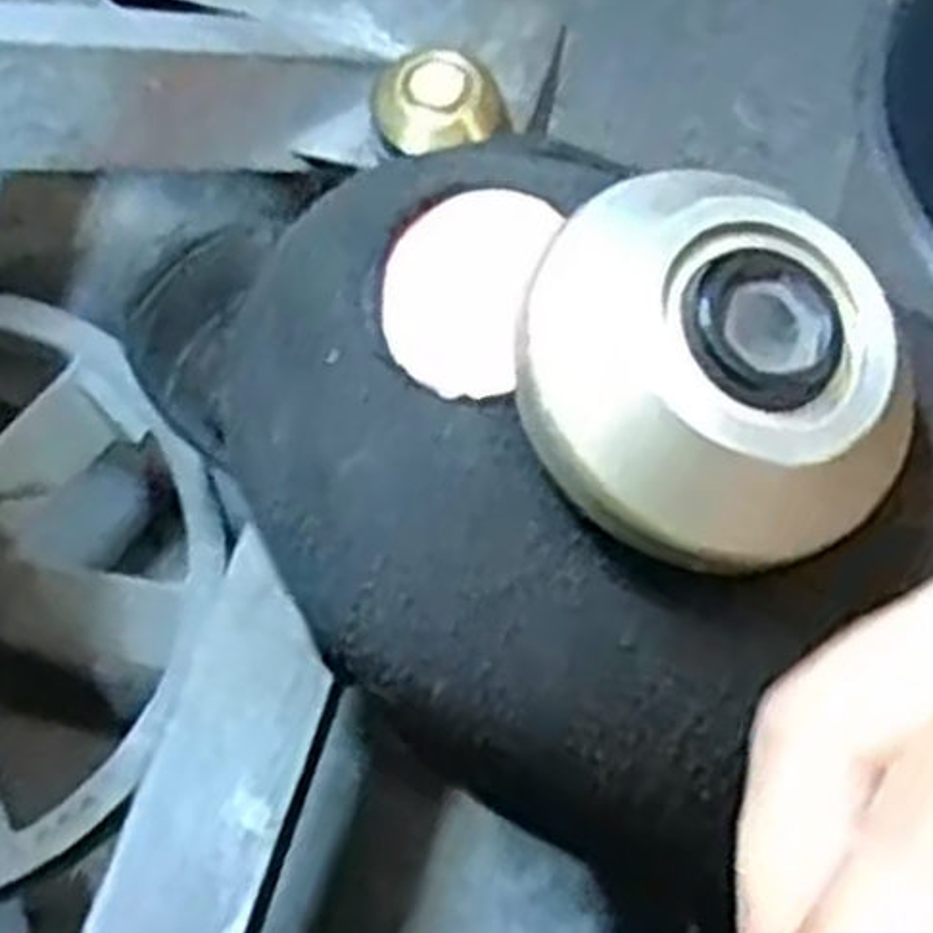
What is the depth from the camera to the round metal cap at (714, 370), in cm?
23.6
